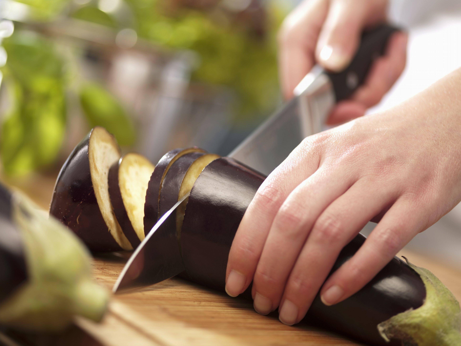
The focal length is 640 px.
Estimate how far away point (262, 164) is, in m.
0.406
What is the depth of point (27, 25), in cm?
56.1
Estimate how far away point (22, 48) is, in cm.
50.9
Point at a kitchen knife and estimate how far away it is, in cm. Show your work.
Location: (263, 151)
Edge pixels: (115, 292), (392, 27)
Apparent span = √((392 − 115)² + (292 − 27)²) = 383 px
Real span ≈ 25.9 cm
Depth = focal length × real span ÷ apparent span = 640 × 25.9 ÷ 383 = 43.3 cm
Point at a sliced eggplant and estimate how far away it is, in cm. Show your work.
Location: (89, 193)
Edge pixels: (88, 133), (95, 251)
Apparent span = √((95 − 88)² + (251 − 133)²) = 118 px
Real span ≈ 6.5 cm
Depth = focal length × real span ÷ apparent span = 640 × 6.5 ÷ 118 = 35.3 cm
